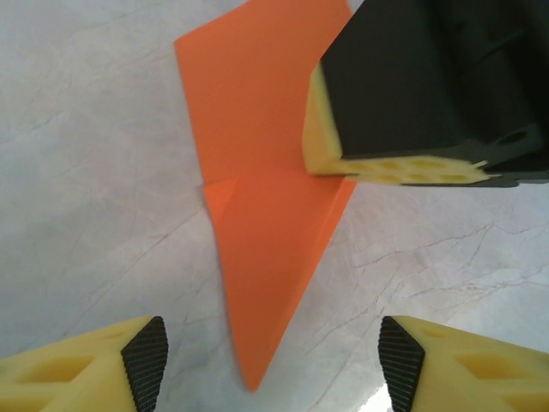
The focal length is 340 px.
quick one: wrist camera frame, up or down for the fingers to point at the thin bright orange paper sheet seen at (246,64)
Up
What lateral offset separates the thin bright orange paper sheet from the gripper's fingertips?
Left by 0.013 meters
What forward advance puts the fingertips level with the thin bright orange paper sheet?
0.135 meters
